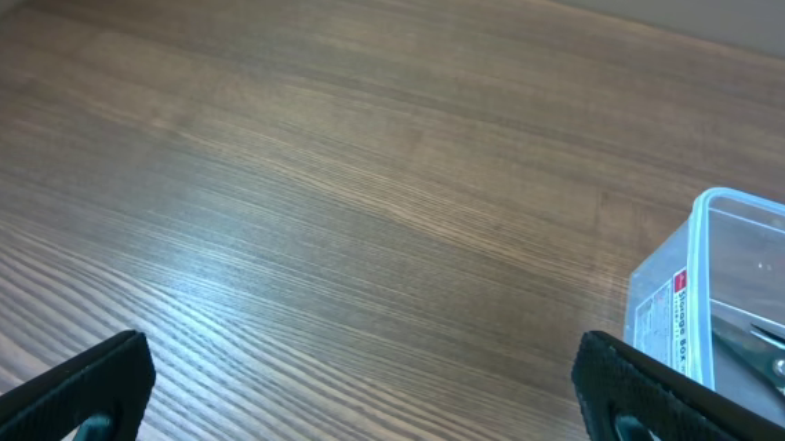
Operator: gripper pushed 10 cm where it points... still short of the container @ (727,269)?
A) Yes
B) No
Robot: A
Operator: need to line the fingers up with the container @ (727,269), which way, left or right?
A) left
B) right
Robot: B
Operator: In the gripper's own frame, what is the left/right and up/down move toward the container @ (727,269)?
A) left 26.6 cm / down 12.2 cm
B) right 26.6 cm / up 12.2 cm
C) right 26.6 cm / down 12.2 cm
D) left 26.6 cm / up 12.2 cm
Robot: C
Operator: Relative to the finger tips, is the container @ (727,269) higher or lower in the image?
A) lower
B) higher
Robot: B
